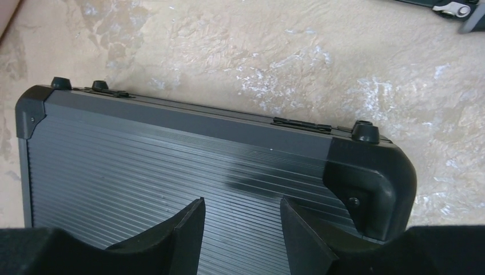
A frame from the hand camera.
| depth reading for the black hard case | 19.7 cm. |
